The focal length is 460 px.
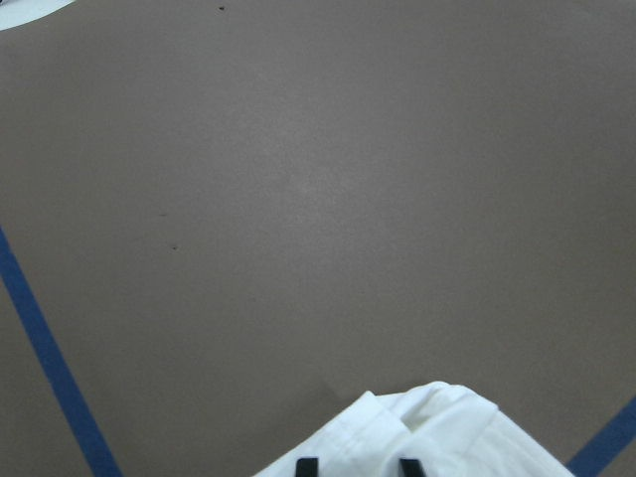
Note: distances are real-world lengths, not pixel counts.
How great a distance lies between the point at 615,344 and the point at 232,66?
0.839ft

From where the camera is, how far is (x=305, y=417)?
19.5cm

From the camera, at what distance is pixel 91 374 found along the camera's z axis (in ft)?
0.689

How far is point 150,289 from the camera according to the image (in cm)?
22.6

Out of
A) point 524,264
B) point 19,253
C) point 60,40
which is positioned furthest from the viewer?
point 60,40

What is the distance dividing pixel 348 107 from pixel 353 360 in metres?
0.145

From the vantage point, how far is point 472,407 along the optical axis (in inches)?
7.21

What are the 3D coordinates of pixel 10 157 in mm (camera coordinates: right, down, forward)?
(-181, -47, 269)

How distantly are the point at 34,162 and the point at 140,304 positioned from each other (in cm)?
11.8

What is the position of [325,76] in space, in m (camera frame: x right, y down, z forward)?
(0.004, -0.098, 0.280)

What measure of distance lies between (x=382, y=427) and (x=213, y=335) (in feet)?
0.284

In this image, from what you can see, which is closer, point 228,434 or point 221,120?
point 228,434

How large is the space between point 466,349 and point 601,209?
0.332ft

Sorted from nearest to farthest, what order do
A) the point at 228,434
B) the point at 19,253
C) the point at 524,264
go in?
the point at 228,434 < the point at 524,264 < the point at 19,253

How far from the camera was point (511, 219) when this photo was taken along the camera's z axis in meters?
0.228

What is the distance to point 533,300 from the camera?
0.210m

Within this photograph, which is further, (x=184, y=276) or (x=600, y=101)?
(x=600, y=101)

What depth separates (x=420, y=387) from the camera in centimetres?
19.3

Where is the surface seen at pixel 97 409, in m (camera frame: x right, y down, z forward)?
(-0.098, 0.077, 0.203)

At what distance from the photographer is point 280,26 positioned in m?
0.301

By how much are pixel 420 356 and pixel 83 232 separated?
183 mm

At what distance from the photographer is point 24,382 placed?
210mm

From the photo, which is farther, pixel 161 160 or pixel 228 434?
pixel 161 160
